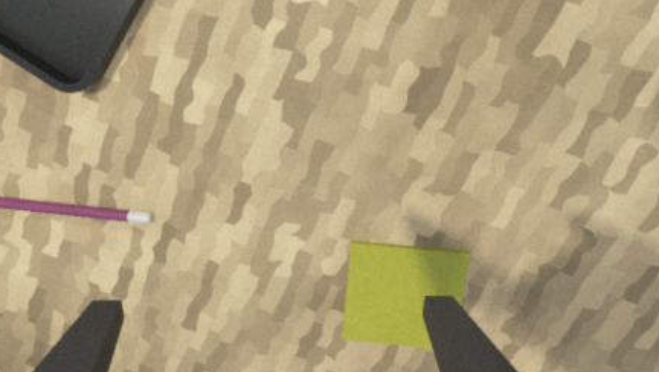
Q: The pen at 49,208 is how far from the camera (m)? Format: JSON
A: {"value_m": 0.315}
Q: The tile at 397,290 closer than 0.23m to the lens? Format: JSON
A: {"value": false}
